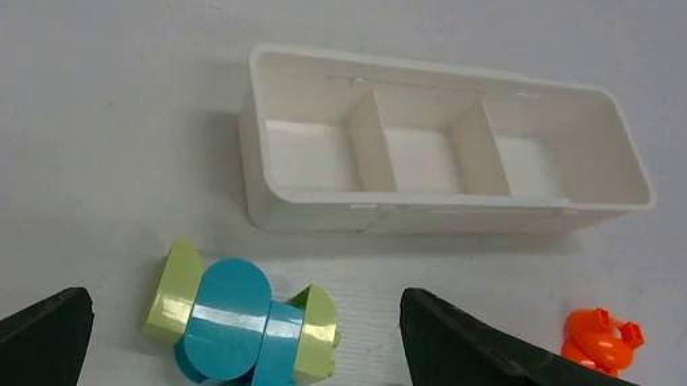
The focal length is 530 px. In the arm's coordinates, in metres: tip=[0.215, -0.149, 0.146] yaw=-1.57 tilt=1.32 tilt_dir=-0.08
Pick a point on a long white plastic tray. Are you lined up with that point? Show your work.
Long white plastic tray: pixel (358, 143)
Spot straight below the gripper: (179, 378)
Gap right in the image ≈ 0.107 m
Gap up in the image ≈ 0.157 m
Image right, in the arm's axes = (cos(yaw), sin(yaw)) = (cos(-1.57), sin(-1.57)) = (0.001, -1.000)
Image up, in the arm's axes = (-sin(yaw), cos(yaw)) = (1.000, 0.001)
Move = gap right · image right + gap up · image up = 0.107 · (0.001, -1.000) + 0.157 · (1.000, 0.001) = (0.157, -0.107) m
New position = tip + move = (0.215, -0.149) + (0.157, -0.107) = (0.372, -0.256) m
Distance to move = √(0.157² + (-0.107)²) = 0.190 m
Lined up (within 0.02 m)? 0.190 ≥ 0.02, so no
